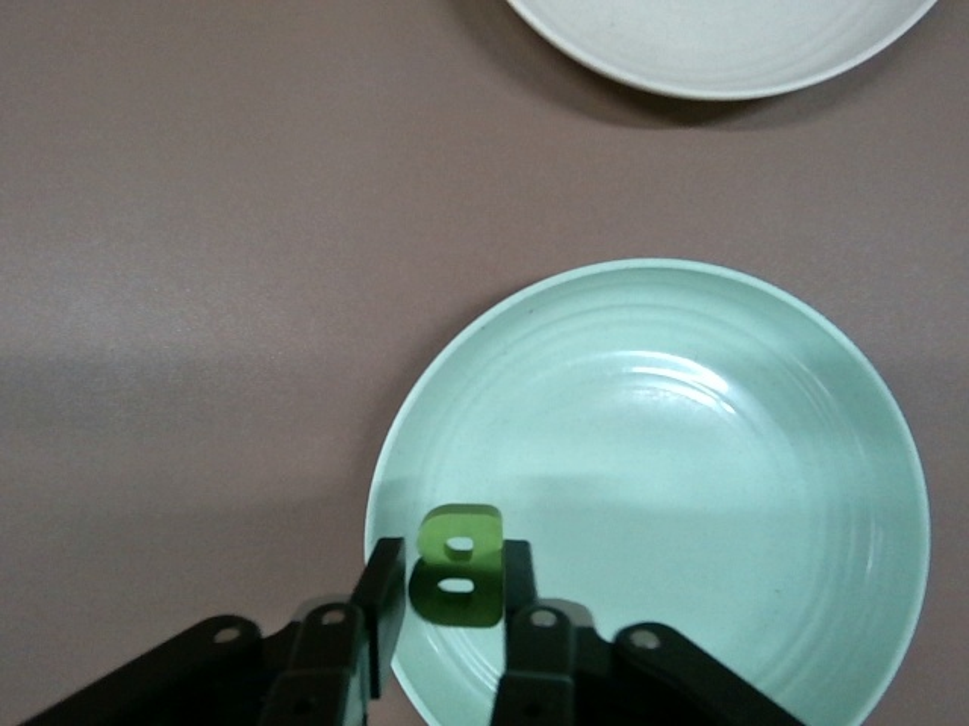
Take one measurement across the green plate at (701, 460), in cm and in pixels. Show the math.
True span ≈ 18.6 cm
Opposite edges: (432, 363), (927, 558)
Apparent span = sqrt((927 - 432)^2 + (558 - 363)^2) = 532 px
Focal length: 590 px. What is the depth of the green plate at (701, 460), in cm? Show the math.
Distance = focal length * true span / apparent span = 590 * 18.6 / 532 = 20.6 cm
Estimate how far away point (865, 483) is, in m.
0.21
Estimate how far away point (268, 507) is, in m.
0.22
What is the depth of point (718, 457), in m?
0.22
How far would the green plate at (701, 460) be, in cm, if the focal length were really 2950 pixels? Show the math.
Distance = focal length * true span / apparent span = 2950 * 18.6 / 532 = 103.1 cm
